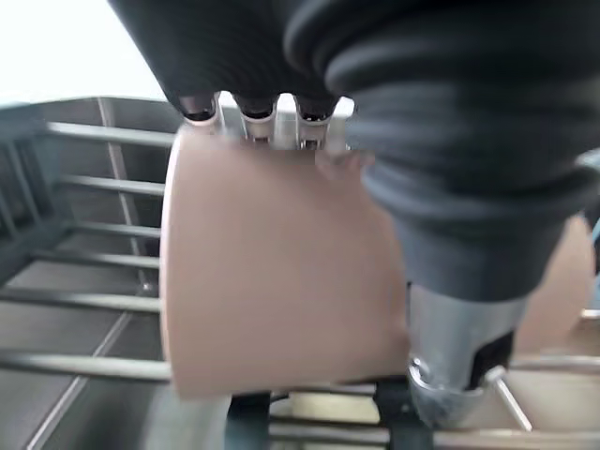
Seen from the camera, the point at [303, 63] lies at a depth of 2.4 inches.
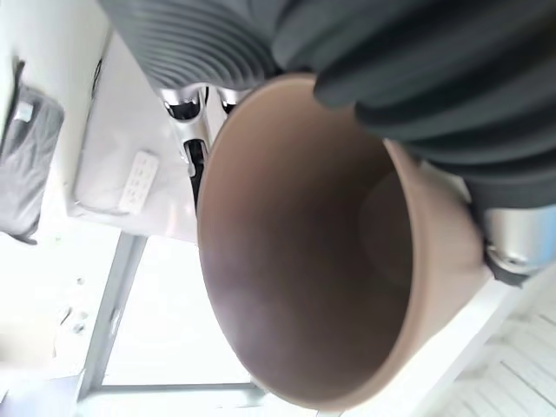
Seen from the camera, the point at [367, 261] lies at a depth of 5.7 inches.
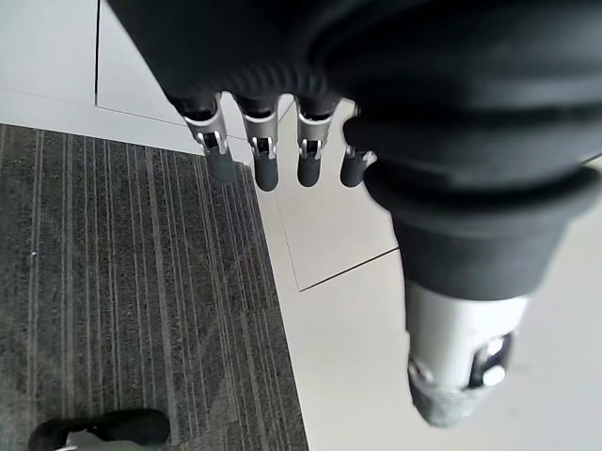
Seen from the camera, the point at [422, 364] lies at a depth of 3.0 inches.
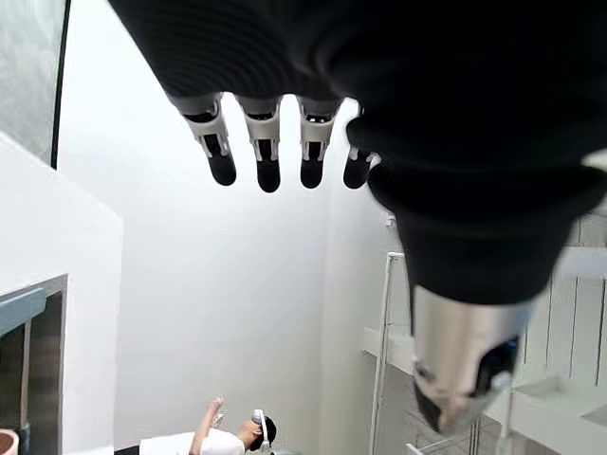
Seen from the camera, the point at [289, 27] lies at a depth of 2.3 inches.
